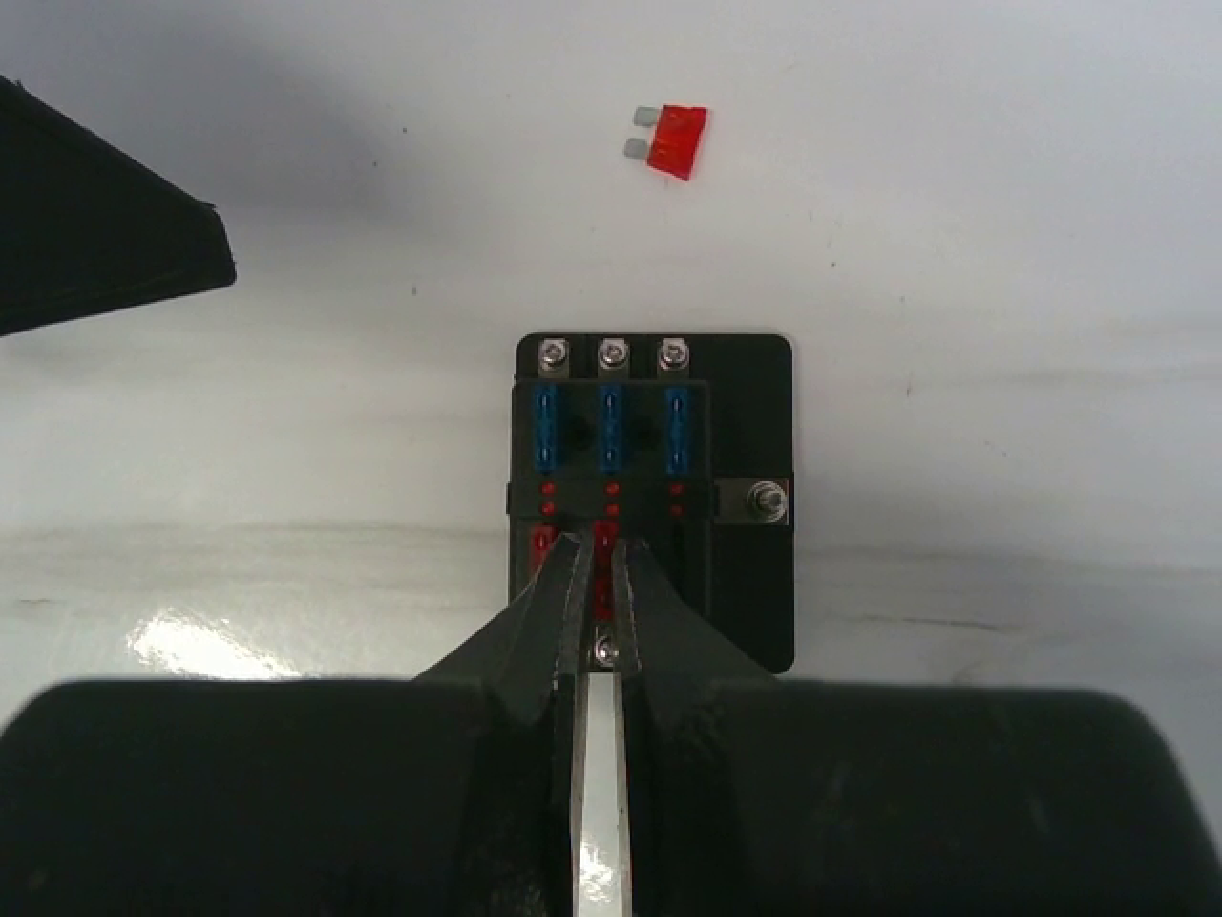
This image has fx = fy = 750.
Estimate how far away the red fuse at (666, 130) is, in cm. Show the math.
Actual span ≈ 1.8 cm
Edges: (655, 169), (674, 105)
Span in pixels = sqrt((674 - 655)^2 + (169 - 105)^2) = 67 px
Distance from the camera = focal length * actual span / span in pixels = 750 * 1.8 / 67 = 20.1 cm
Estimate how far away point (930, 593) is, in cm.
18.9
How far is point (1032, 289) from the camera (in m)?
0.19
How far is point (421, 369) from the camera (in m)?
0.20
